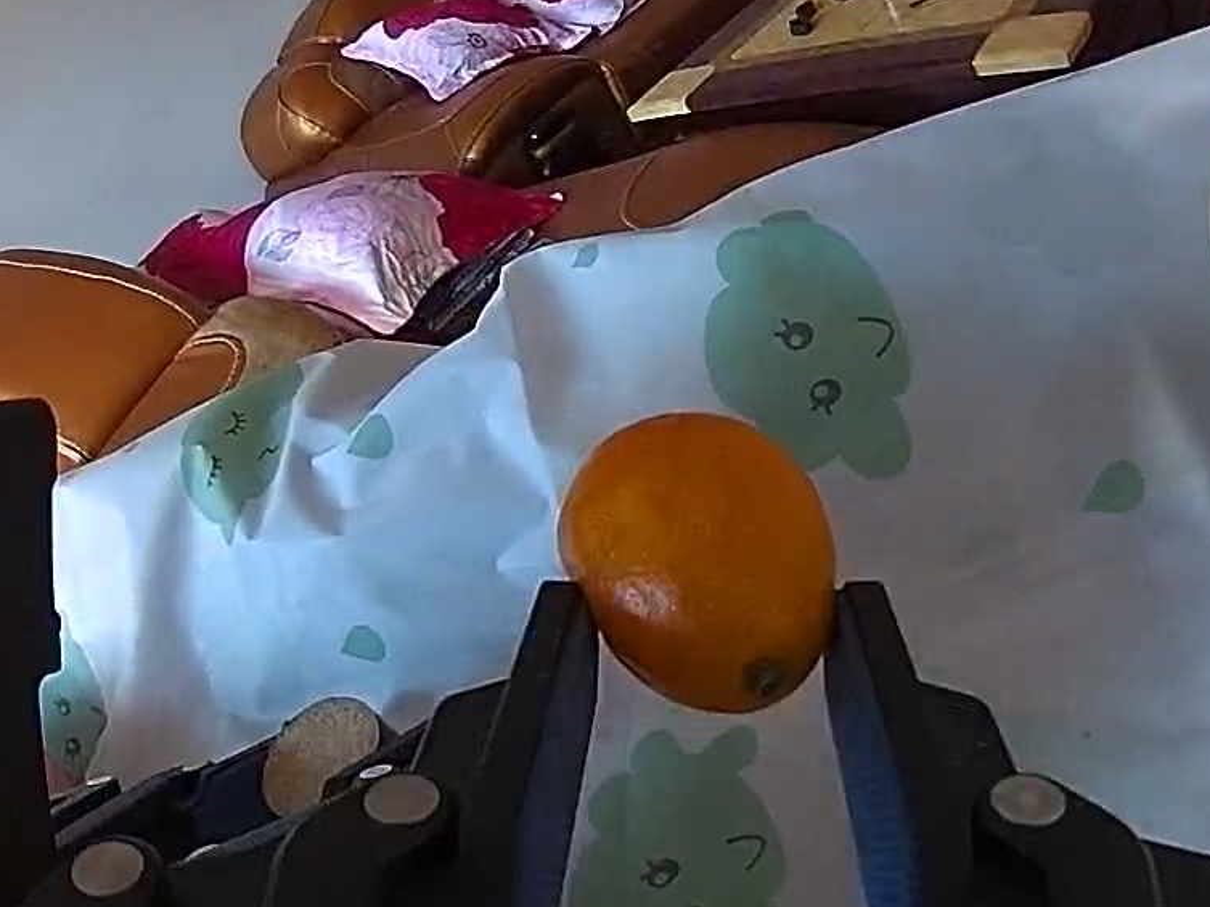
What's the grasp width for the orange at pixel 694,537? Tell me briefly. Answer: In reality, the orange at pixel 694,537 is 0.030 m wide.
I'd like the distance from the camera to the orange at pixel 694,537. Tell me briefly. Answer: The orange at pixel 694,537 is at a depth of 0.111 m.
